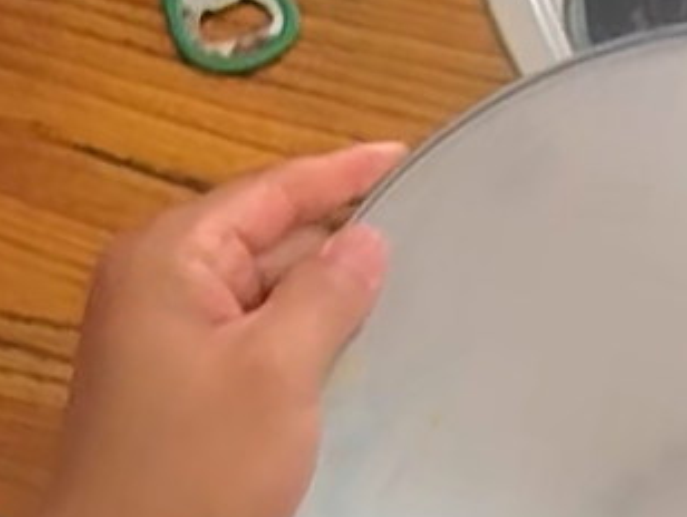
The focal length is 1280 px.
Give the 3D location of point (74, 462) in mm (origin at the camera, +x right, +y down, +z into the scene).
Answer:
(-67, 51, 314)

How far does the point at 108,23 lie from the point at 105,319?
17.6 centimetres

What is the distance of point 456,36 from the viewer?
18.59 inches

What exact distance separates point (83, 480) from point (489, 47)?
0.24 meters

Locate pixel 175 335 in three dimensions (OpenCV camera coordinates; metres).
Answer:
(-0.041, 0.019, 0.312)

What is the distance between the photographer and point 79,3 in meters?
0.47

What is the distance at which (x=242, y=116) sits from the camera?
45.0 cm

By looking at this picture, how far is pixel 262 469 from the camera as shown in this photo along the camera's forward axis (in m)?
0.31

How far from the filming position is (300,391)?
31.7 cm

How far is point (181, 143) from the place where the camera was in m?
0.44

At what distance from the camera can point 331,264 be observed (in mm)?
357

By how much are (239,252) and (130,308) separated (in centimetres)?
3.7

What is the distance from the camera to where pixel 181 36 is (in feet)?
1.51

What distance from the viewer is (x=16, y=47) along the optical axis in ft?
1.49

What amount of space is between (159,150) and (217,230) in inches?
4.61

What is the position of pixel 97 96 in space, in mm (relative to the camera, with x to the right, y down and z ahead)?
(-87, -57, 446)
